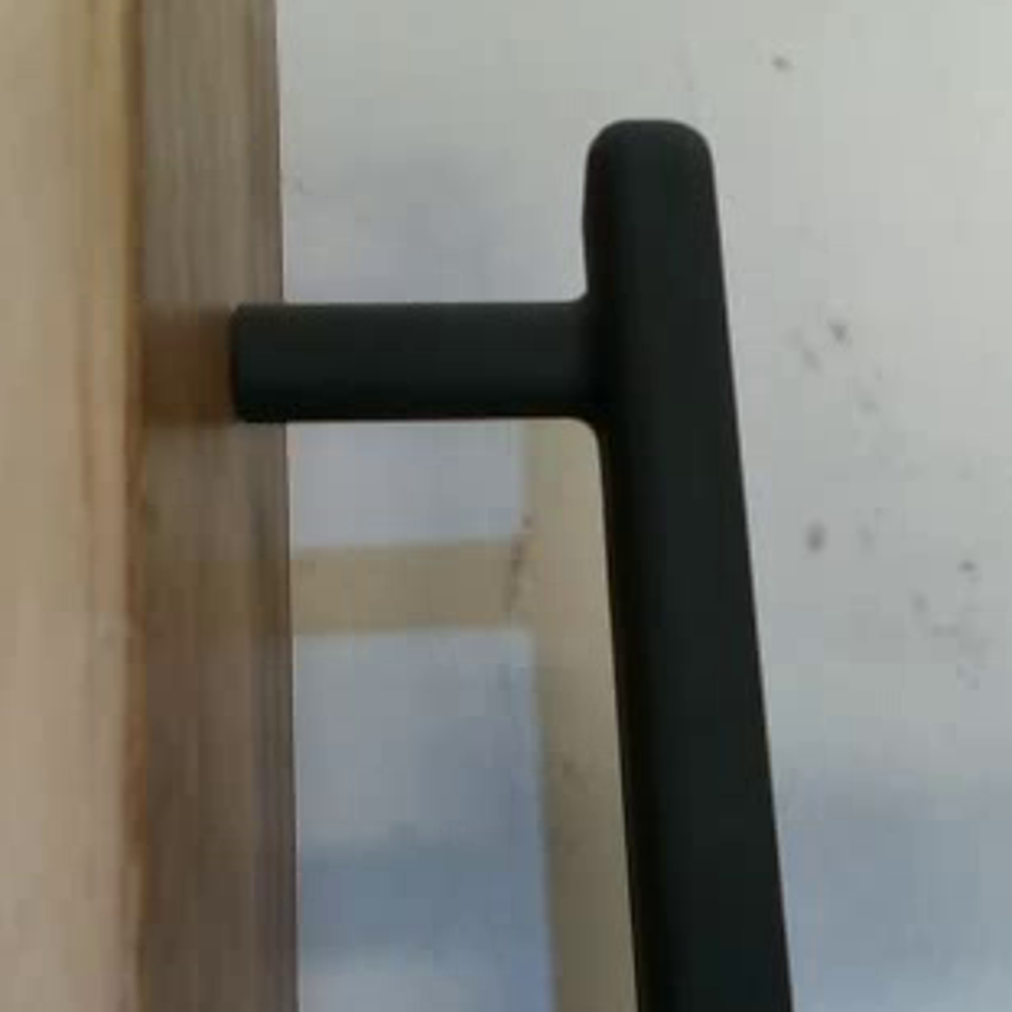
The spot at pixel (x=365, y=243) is 0.000 meters above the table.
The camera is 0.264 meters above the table.
